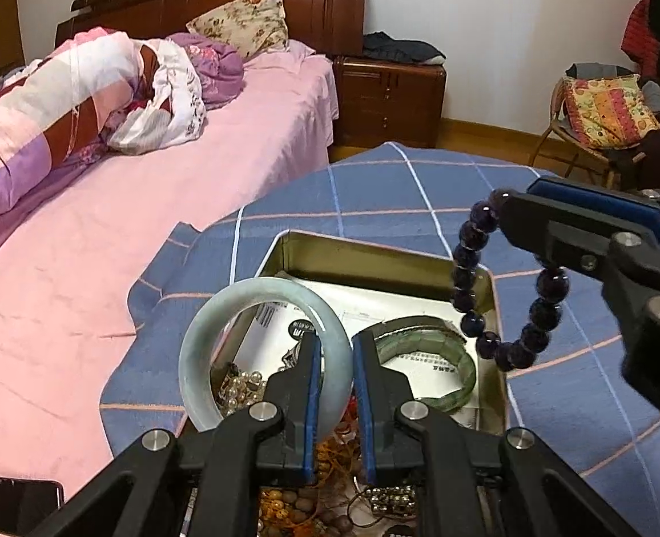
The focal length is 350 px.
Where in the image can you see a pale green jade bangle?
(221, 315)

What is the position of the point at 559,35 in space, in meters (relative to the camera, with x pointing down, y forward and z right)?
(-1.368, 1.412, 1.371)

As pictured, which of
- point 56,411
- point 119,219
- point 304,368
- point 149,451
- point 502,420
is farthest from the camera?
point 119,219

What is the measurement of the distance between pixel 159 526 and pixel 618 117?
1641mm

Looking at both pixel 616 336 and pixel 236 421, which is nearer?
pixel 236 421

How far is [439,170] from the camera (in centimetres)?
38.4

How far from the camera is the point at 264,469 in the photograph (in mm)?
69

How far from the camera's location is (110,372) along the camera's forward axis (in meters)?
0.35

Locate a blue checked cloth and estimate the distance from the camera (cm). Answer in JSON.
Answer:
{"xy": [444, 189], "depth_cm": 36.1}

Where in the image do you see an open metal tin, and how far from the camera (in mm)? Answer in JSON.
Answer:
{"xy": [375, 257], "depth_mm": 243}

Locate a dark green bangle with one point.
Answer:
(444, 360)

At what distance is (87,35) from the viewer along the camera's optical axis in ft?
1.97

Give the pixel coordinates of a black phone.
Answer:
(21, 506)

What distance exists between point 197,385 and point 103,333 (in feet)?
1.18

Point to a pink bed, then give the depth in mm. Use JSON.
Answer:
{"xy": [73, 257], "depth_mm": 482}

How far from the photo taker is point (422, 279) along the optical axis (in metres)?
0.25

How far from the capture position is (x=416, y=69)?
4.645ft

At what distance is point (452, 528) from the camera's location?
47 mm

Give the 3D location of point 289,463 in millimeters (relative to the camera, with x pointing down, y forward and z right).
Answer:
(44, 70, -9)

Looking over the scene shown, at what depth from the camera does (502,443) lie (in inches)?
2.67

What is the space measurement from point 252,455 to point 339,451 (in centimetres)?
10.2

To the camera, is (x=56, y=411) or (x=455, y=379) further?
(x=56, y=411)

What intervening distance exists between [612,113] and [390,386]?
1.58 metres
